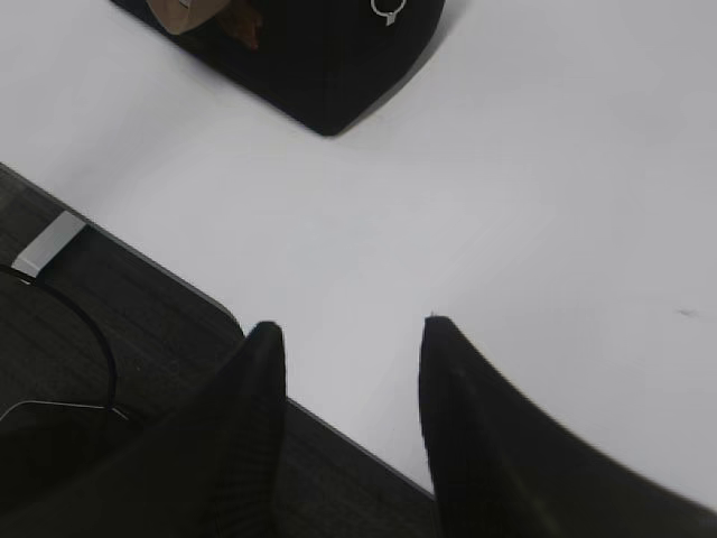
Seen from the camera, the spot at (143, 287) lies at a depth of 46.2 inches.
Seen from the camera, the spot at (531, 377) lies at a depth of 12.1 inches.
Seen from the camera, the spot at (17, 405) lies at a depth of 42.5 inches.
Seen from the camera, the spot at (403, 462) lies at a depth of 11.5 inches.
